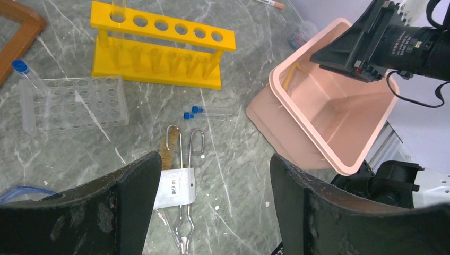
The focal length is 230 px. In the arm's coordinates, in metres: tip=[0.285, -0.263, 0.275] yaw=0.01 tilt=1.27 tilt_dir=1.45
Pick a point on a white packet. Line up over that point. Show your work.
White packet: pixel (175, 194)
Spot straight below the gripper: (157, 189)
Offset right in the picture ≈ 0.027 m
Offset up in the picture ≈ -0.007 m
Picture right, in the arm's axes = (cos(yaw), sin(yaw)) = (cos(0.01), sin(0.01)) = (1.000, 0.010)
Picture up, in the arm's axes = (-sin(yaw), cos(yaw)) = (-0.010, 1.000)
Move = offset right × picture right + offset up × picture up = 0.027 × (1.000, 0.010) + (-0.007) × (-0.010, 1.000) = (0.027, -0.007) m
Target = tip + move = (0.285, -0.263) + (0.027, -0.007) = (0.312, -0.270) m
Distance to move = √(0.027² + (-0.007)²) = 0.028 m
Already lined up (within 0.02 m)? 0.028 ≥ 0.02, so no
